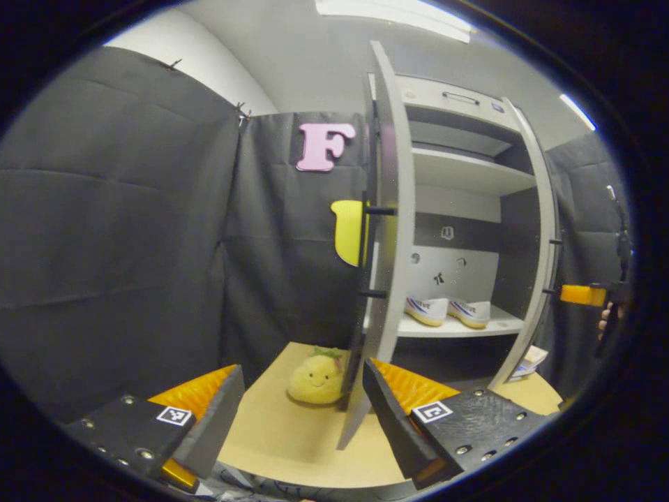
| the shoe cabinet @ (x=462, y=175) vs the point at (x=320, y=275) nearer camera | the shoe cabinet @ (x=462, y=175) |
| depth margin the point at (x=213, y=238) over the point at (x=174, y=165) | 26.7 centimetres |
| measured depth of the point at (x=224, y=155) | 100.6 centimetres |
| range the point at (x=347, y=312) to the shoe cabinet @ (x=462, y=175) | 83.8 centimetres |
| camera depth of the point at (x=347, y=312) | 105.3 centimetres |
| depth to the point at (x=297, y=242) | 106.4 centimetres |
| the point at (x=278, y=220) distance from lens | 107.1 centimetres |
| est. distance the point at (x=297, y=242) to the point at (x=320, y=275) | 21.1 centimetres |
